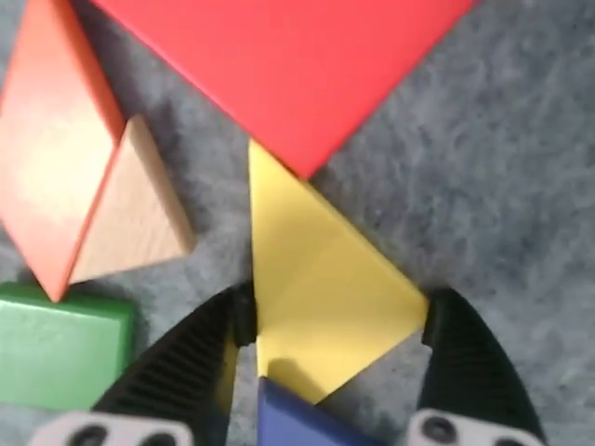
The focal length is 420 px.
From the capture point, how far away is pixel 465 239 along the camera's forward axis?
4.33 inches

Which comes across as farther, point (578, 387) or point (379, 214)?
point (578, 387)

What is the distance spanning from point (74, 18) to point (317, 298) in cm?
8.4

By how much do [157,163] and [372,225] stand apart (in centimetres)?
5.5

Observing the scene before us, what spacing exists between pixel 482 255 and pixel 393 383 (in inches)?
1.92

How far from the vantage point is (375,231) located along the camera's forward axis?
110 mm

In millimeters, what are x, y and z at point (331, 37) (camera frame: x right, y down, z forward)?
(8, -35, 83)

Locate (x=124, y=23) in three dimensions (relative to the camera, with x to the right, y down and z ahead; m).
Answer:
(-0.033, -0.038, 0.083)

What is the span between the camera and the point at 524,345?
0.123 meters

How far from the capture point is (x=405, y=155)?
0.101 meters

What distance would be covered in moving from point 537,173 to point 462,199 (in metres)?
0.018

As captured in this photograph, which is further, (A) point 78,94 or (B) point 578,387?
(B) point 578,387

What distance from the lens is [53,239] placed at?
10.2 cm

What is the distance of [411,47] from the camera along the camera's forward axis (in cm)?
8.4

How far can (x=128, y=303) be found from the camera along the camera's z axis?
0.384 feet

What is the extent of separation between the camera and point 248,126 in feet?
0.298

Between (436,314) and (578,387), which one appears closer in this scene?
(436,314)
